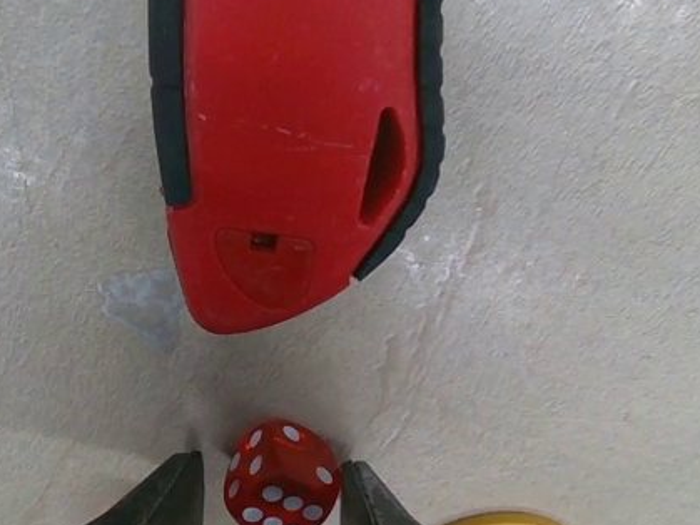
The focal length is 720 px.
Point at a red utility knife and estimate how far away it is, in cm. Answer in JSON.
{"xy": [294, 29], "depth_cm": 8.7}
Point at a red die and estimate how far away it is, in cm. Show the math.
Location: (284, 477)
Edge pixels: (232, 457), (332, 508)
Size in pixels = √((332 − 232)² + (508 − 457)²) = 112 px
Real size ≈ 2.3 cm
Distance = focal length × real size / size in pixels = 720 × 2.3 / 112 = 14.8 cm
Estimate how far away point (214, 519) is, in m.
0.16
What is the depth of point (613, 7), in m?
0.11
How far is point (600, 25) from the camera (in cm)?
10.8
